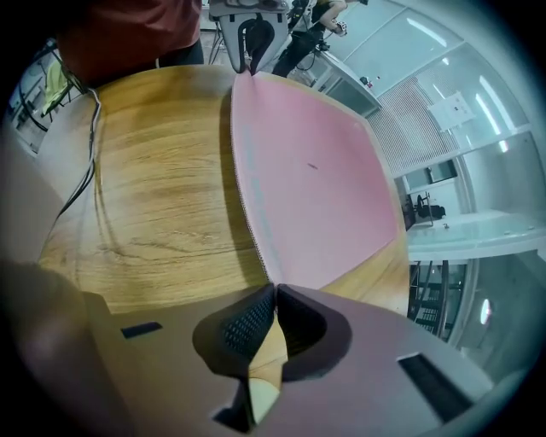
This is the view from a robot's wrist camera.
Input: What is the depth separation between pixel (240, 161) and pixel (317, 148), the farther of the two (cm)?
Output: Roughly 6.3 centimeters.
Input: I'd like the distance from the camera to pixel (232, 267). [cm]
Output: Roughly 14.7 centimeters.
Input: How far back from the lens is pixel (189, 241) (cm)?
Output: Roughly 13.3 centimeters.
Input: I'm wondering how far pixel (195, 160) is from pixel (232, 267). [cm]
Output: Roughly 14.9 centimeters.
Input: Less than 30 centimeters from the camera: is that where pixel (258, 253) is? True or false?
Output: True.
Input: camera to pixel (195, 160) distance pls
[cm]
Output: Roughly 14.8 centimeters.
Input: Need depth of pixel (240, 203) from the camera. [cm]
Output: Roughly 16.2 centimeters.
